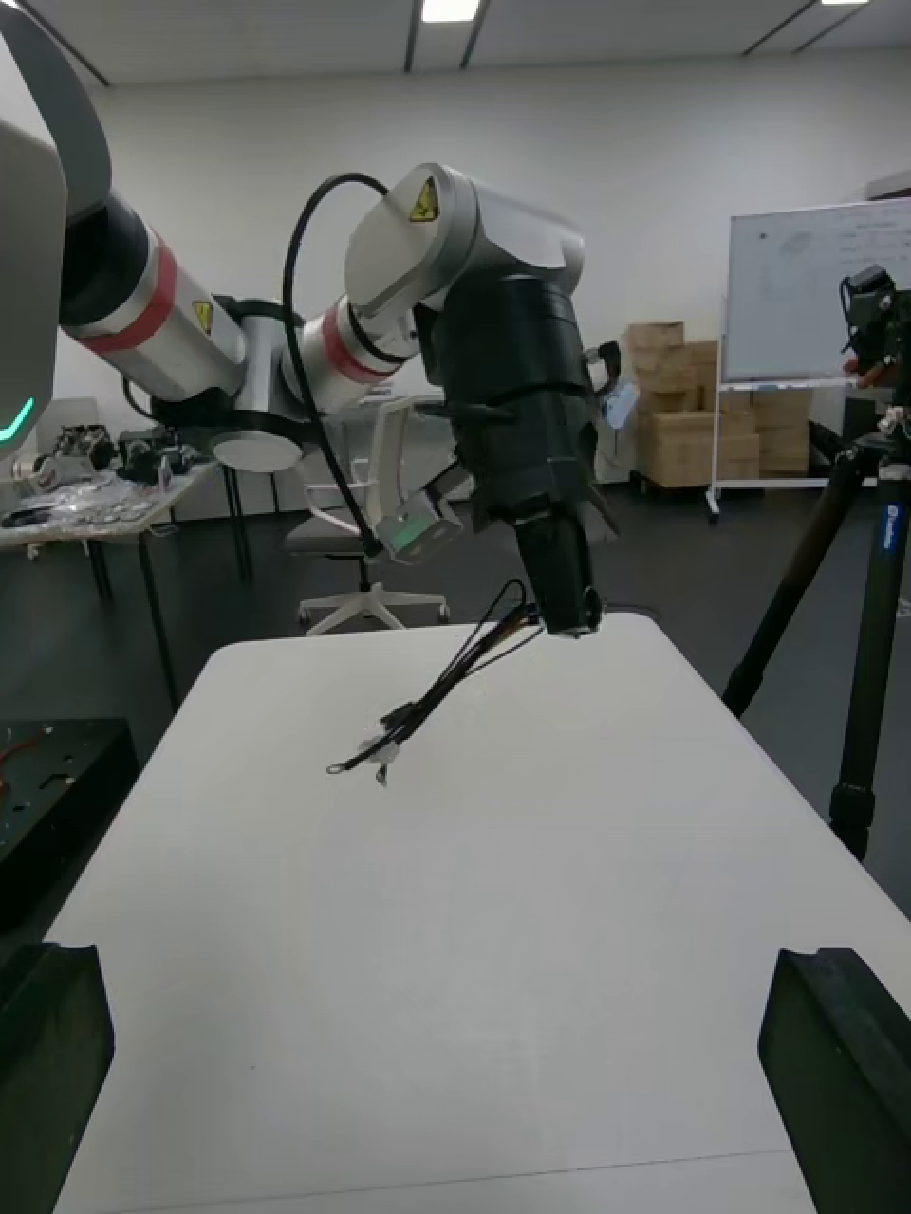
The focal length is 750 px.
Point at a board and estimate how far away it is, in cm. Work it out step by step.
Pixel: (782, 289)
Endpoints: (817, 209), (817, 380)
Size in pixels = 380 − 209 = 171 px
Physical size ≈ 94.6 cm
Distance = focal length × physical size ÷ size in pixels = 750 × 94.6 ÷ 171 = 414.9 cm
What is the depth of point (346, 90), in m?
4.419
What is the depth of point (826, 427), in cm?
515.4
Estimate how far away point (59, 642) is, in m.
3.245
